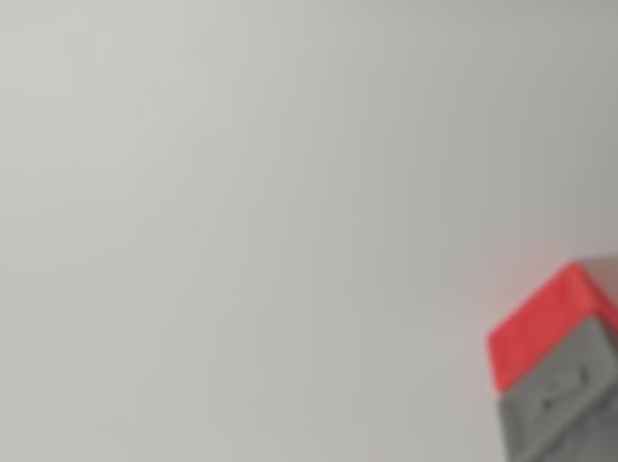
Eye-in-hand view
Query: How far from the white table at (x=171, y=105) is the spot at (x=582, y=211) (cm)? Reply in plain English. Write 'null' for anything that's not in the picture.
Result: The real-world distance between the spot at (x=582, y=211) and the white table at (x=171, y=105) is approximately 18.4 cm.
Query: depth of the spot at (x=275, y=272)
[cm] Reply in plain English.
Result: Relative to the camera, the spot at (x=275, y=272) sits at a depth of 42.3 cm.
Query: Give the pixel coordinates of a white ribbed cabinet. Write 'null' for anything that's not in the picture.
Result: null
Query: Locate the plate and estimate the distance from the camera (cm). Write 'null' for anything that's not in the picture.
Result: null
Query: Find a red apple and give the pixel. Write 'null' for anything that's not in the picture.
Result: null
